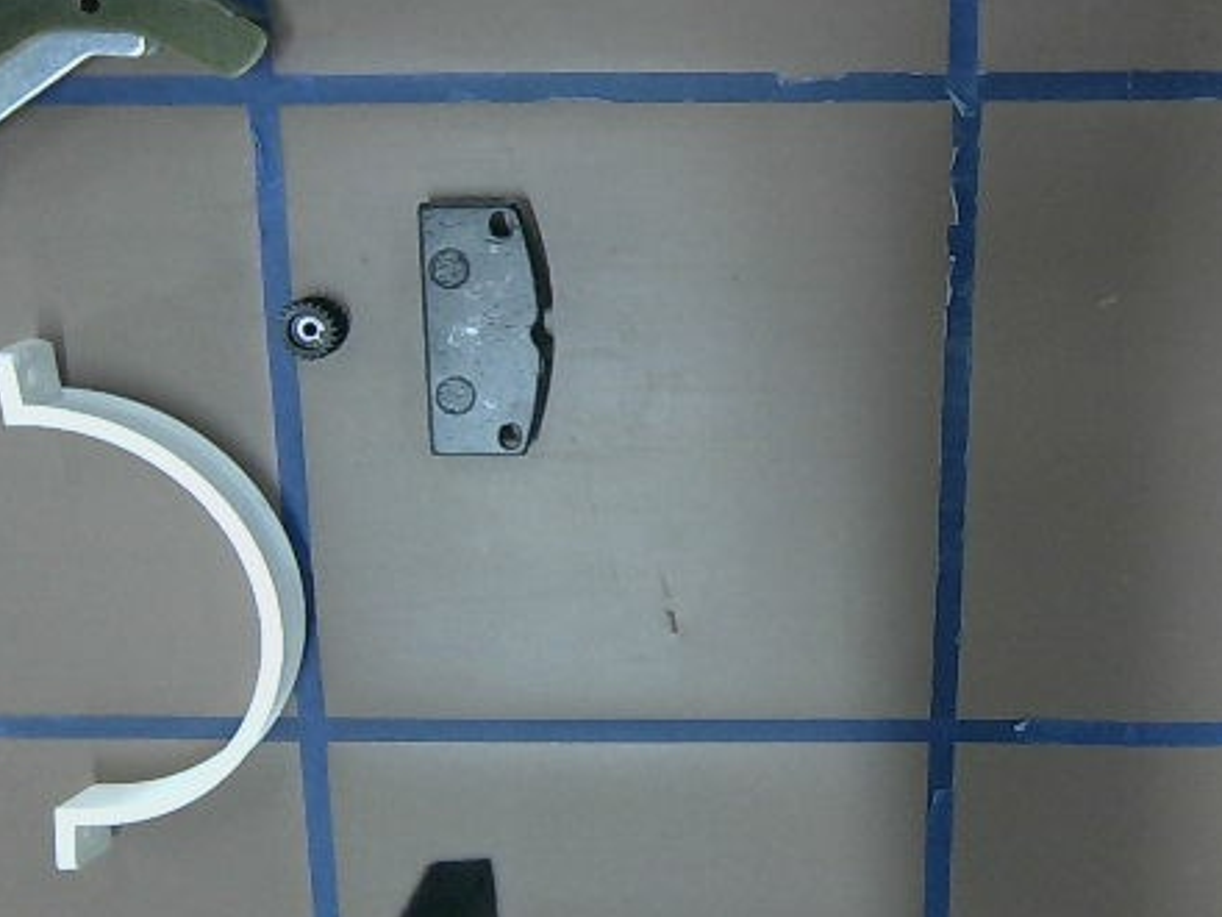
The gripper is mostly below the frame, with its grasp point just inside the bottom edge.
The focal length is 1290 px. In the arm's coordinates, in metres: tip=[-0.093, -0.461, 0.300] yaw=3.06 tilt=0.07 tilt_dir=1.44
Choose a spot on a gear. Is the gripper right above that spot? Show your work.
Gear: pixel (317, 323)
Spot straight below the gripper: (823, 417)
Offset right in the picture ≈ -0.176 m
Offset up in the picture ≈ 0.038 m
Picture right, in the arm's axes = (cos(yaw), sin(yaw)) = (cos(3.06), sin(3.06)) = (-0.997, 0.082)
Picture up, in the arm's axes = (-sin(yaw), cos(yaw)) = (-0.082, -0.997)
Move = offset right · picture right + offset up · picture up = -0.176 · (-0.997, 0.082) + 0.038 · (-0.082, -0.997) = (0.172, -0.052) m
Goal = tip + move = (-0.093, -0.461) + (0.172, -0.052) = (0.079, -0.513) m
Length of the move = √(0.172² + (-0.052)²) = 0.180 m
Lined up (within 0.02 m)? 0.180 ≥ 0.02, so no
